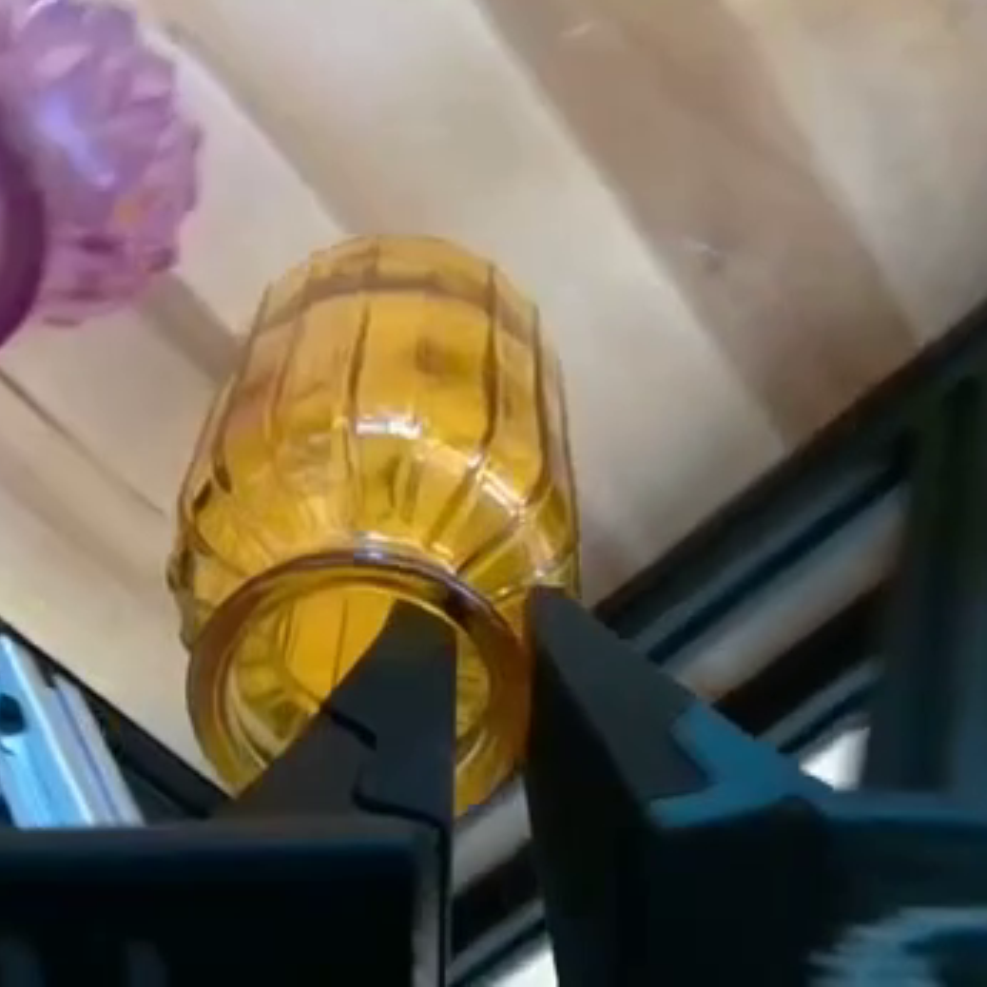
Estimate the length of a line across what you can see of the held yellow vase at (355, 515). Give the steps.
True size ≈ 5.0 cm
Edges: (181, 495), (578, 541)
Size in pixels = √((578 - 181)² + (541 - 495)²) = 400 px
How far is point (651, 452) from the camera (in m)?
0.241
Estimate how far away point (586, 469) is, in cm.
24.0
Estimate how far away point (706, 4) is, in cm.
20.0
